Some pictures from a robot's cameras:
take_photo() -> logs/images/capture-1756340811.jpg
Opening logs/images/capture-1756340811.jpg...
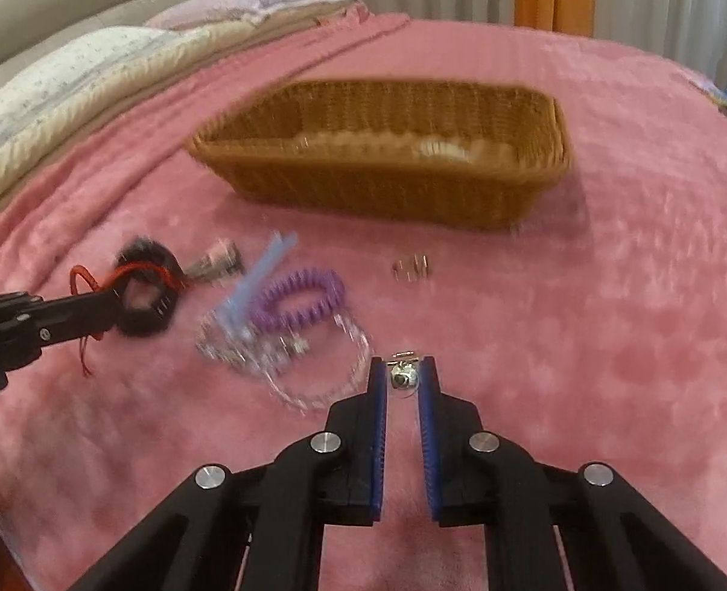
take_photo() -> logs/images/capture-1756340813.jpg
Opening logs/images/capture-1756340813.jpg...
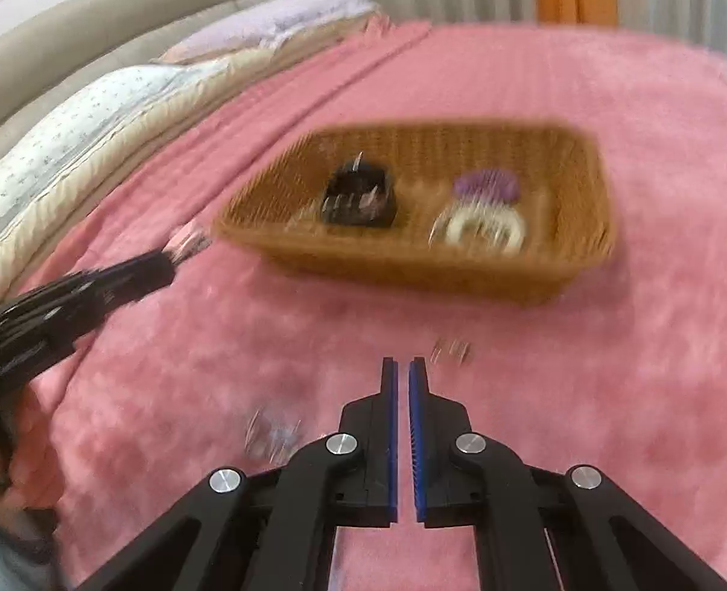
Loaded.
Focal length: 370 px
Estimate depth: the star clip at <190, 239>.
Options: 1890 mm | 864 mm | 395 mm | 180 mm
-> 180 mm
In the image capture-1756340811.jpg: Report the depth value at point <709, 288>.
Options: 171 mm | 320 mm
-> 171 mm
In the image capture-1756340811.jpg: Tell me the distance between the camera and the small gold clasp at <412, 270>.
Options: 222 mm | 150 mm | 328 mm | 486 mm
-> 222 mm
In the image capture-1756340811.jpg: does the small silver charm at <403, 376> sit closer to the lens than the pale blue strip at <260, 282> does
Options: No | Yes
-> Yes
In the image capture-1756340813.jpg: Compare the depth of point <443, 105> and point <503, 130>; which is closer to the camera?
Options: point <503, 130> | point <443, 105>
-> point <503, 130>
